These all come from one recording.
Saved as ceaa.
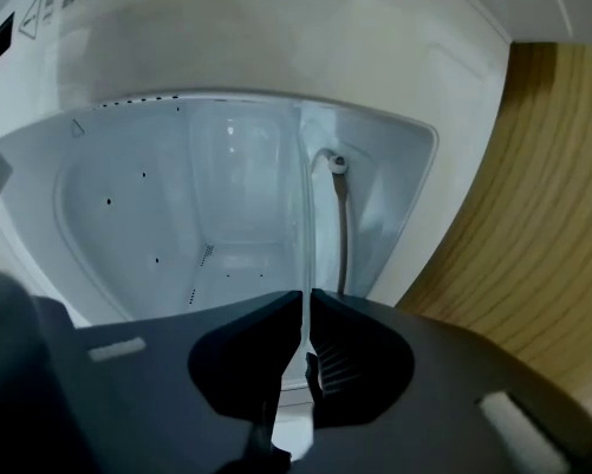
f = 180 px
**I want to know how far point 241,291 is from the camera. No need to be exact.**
31 cm

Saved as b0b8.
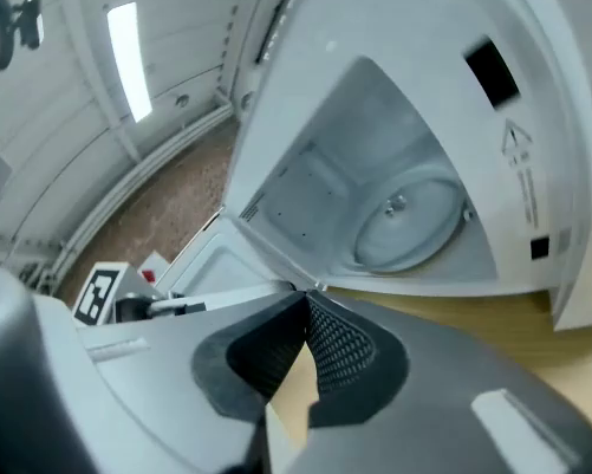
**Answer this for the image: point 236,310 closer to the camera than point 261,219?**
yep

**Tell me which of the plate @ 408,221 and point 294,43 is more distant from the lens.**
the plate @ 408,221

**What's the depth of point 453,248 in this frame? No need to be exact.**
13 cm

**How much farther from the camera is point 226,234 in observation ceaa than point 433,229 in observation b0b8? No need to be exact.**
17 cm

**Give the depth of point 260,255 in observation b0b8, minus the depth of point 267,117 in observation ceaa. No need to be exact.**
9 cm

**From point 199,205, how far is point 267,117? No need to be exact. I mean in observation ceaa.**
19 cm

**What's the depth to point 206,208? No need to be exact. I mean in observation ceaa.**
30 cm

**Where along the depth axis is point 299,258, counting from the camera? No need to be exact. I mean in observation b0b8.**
32 cm

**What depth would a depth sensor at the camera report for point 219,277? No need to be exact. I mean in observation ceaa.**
31 cm

